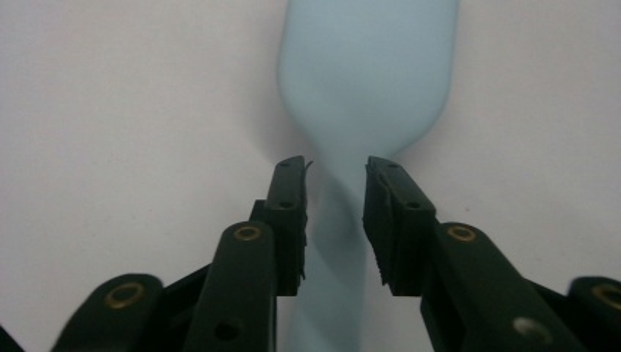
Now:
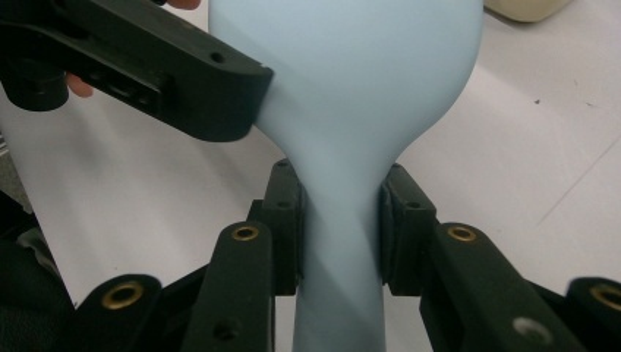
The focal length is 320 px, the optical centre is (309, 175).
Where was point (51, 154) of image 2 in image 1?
out of view
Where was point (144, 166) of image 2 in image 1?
out of view
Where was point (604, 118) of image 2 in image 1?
out of view
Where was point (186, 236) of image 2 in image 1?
[19, 131]
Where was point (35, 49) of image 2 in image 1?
moved
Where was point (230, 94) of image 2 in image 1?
moved
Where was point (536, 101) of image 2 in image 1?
out of view
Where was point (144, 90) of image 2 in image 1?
moved
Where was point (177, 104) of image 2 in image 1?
moved
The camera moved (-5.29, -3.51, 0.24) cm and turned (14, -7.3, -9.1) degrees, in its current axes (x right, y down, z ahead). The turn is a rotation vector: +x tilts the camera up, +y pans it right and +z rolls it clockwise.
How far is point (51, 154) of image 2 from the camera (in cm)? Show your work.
In image 1: out of view, so can't triangulate
Estimated depth ≈ 20.4 cm
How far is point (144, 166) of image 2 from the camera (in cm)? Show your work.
In image 1: out of view, so can't triangulate
Estimated depth ≈ 19.6 cm
